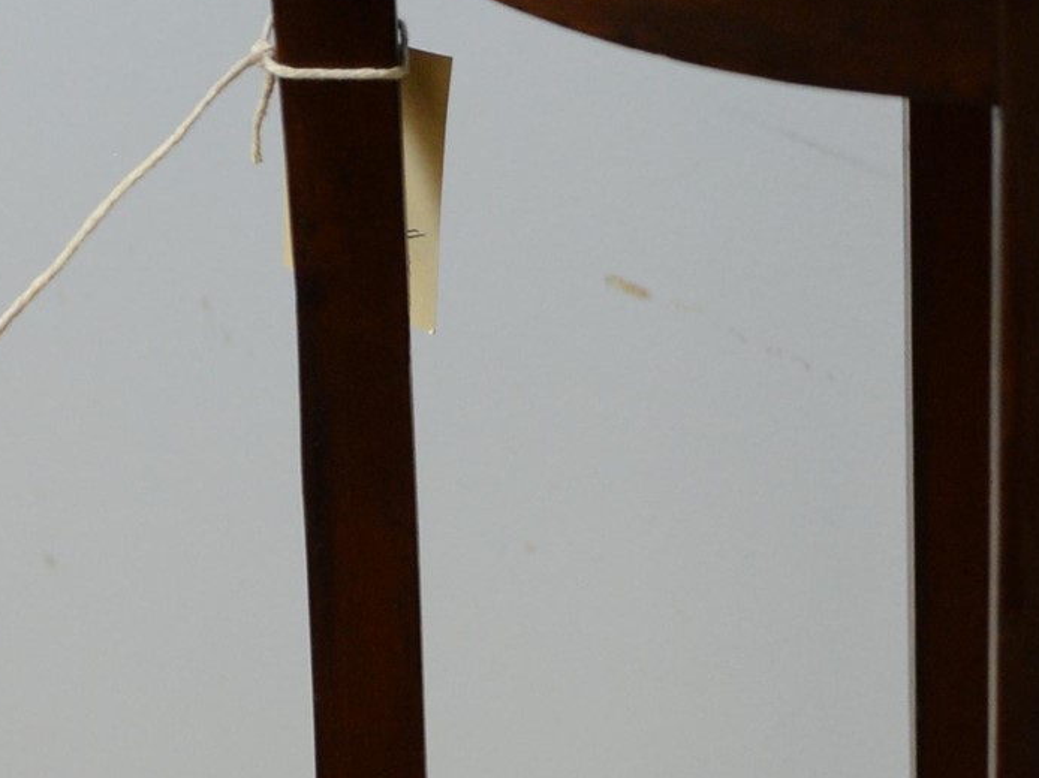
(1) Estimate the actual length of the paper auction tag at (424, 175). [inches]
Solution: 2.2 inches
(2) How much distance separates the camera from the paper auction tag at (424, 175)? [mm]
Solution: 1213 millimeters
